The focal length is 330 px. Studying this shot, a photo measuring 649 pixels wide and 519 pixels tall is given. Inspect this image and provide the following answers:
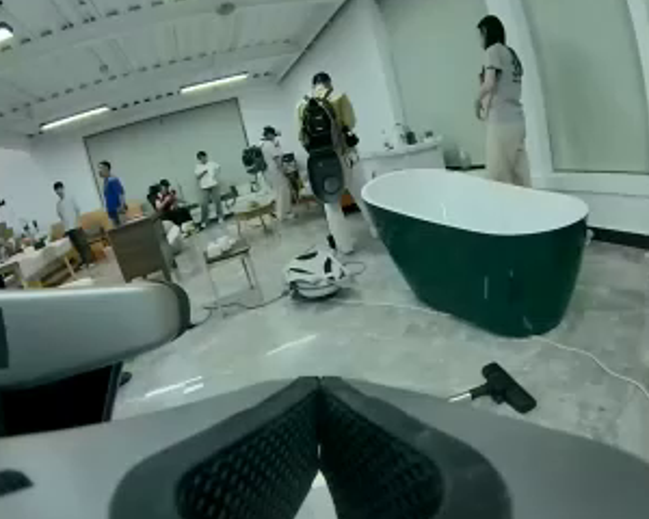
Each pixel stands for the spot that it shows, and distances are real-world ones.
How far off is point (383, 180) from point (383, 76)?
7.091 ft

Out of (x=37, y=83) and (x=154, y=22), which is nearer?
(x=154, y=22)

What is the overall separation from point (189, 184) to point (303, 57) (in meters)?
3.295

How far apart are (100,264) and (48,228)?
1.365 meters

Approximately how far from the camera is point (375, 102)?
12.546 ft

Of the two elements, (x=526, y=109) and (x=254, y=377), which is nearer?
(x=254, y=377)

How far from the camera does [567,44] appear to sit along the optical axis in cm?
162.0

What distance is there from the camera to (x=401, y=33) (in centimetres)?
310.6

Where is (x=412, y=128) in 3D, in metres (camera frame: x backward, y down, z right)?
(-3.648, -1.559, 1.071)

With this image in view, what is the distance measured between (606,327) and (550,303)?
1.088 feet

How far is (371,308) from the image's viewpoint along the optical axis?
1991 millimetres

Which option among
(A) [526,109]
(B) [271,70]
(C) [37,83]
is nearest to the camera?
(A) [526,109]

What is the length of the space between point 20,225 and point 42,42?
4300 millimetres

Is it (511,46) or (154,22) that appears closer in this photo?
(511,46)

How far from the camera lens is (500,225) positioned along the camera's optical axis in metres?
1.655

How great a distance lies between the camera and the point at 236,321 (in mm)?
2249

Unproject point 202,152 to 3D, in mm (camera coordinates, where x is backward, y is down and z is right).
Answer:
(-5640, -1966, -2302)

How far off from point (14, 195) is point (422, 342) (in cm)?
727.9

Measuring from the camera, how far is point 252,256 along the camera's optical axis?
12.257 feet

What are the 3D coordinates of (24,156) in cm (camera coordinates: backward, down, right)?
(-463.2, -174.1, -569.5)

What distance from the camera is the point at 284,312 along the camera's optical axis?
7.224 ft

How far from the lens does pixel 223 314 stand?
93.62 inches

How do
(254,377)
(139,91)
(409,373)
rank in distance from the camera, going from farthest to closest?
(139,91) > (254,377) > (409,373)
